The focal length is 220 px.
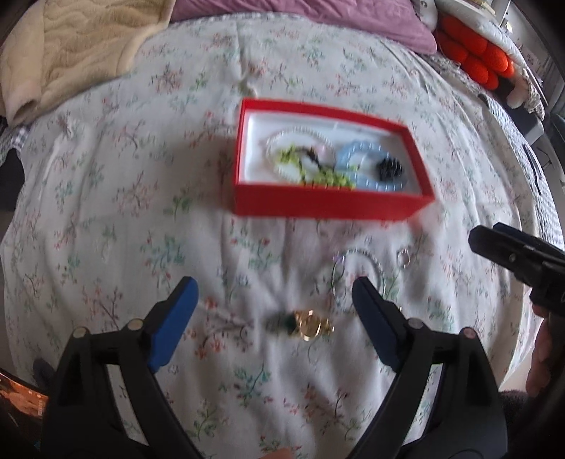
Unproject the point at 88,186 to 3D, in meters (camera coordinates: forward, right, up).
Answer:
(0.192, -0.227, 0.044)

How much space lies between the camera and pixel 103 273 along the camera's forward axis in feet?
0.52

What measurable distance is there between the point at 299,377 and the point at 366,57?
47.5cm

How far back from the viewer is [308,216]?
19.5cm

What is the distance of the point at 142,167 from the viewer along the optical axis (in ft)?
0.65

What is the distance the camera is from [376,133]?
0.20 m

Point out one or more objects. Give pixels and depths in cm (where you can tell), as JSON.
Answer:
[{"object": "small ring", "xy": [404, 257]}, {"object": "green bead bracelet", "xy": [317, 175]}, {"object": "thin silver bracelet", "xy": [356, 271]}, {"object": "red box", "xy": [332, 203], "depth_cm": 16.9}, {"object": "clear bead strand", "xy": [277, 137]}, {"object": "blue bead bracelet", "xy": [356, 166]}]

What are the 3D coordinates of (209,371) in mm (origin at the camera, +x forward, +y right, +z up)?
(137, -51, -118)

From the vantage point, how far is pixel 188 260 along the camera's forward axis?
6.62 inches

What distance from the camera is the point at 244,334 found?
0.505ft

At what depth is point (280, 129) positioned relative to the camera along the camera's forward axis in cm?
18.8

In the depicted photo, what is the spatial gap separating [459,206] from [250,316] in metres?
0.30

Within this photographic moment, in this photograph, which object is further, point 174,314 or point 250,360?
point 250,360

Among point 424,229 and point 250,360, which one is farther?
point 424,229

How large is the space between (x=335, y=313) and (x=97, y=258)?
0.23 meters

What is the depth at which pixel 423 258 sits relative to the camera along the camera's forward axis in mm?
190

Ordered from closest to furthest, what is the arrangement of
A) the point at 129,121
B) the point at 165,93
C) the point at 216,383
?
the point at 216,383 < the point at 129,121 < the point at 165,93

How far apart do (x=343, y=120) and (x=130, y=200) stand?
22.7 centimetres
